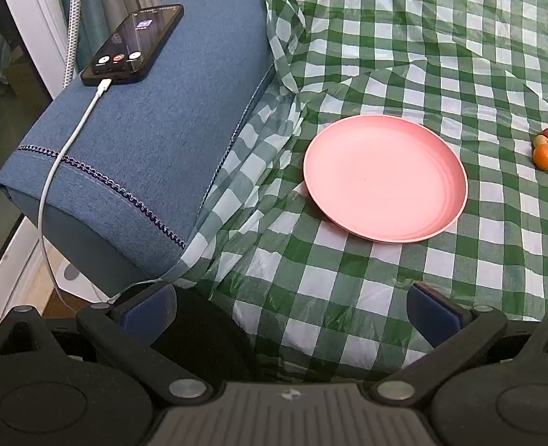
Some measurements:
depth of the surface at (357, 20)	57 cm
